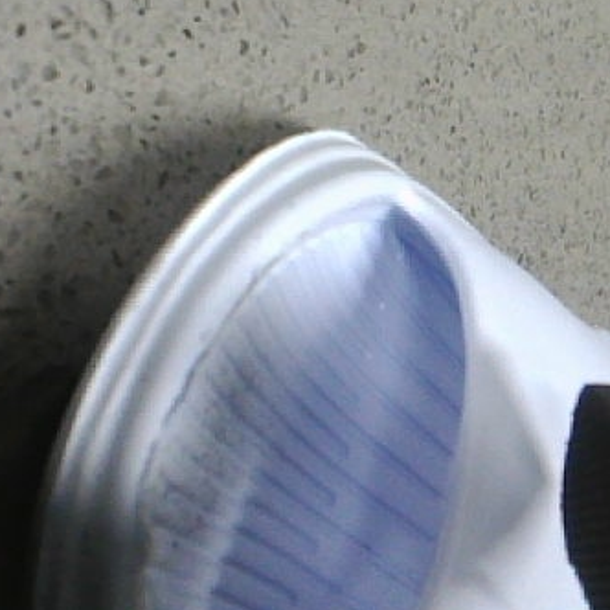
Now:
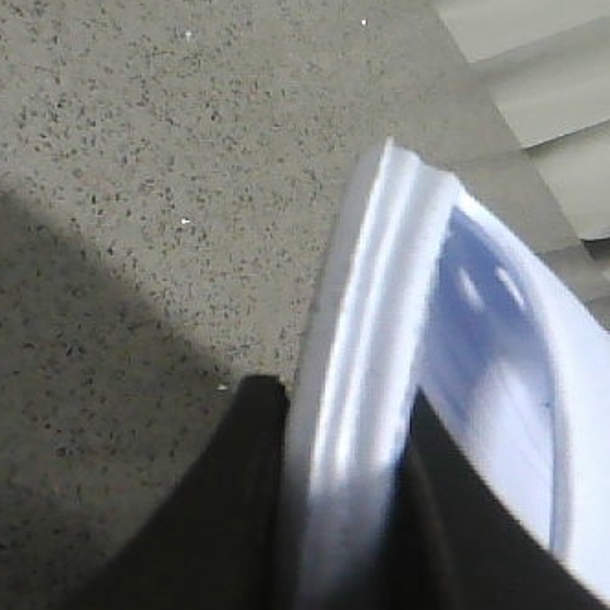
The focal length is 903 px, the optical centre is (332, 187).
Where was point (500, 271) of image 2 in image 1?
moved
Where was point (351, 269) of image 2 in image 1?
moved
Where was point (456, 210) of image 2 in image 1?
moved
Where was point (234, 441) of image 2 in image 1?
on the gripper
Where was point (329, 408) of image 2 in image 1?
moved
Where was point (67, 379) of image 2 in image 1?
hidden
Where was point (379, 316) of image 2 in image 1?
moved
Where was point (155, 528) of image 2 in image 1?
on the gripper
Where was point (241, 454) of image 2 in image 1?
on the gripper
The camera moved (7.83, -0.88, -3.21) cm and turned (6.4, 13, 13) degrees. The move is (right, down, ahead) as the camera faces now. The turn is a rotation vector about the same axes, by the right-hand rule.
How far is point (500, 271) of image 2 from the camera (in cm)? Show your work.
Match in image 1: it moved, so can't triangulate
Depth ≈ 14.7 cm
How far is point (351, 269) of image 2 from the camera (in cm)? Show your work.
Match in image 1: it moved, so can't triangulate
Depth ≈ 9.9 cm
